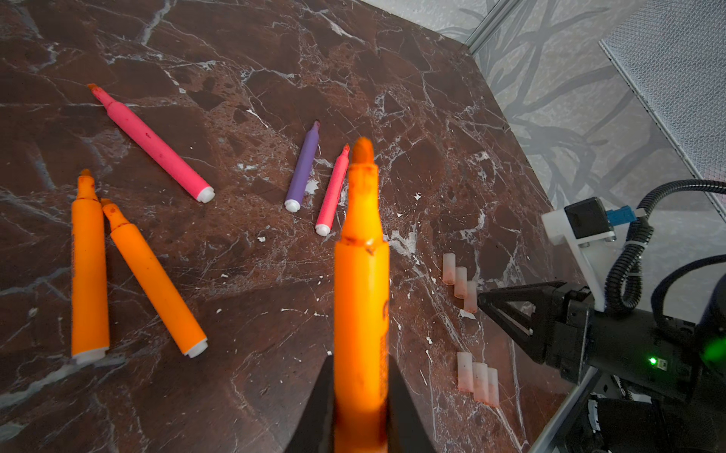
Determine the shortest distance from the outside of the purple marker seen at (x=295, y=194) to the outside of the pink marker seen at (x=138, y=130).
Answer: Approximately 5.9 centimeters
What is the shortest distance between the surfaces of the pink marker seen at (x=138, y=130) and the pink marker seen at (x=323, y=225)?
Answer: Approximately 9.1 centimeters
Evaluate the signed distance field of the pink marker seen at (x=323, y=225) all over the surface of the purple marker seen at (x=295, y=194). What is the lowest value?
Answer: Approximately 2.1 centimeters
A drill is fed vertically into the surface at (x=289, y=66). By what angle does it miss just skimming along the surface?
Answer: Approximately 90°
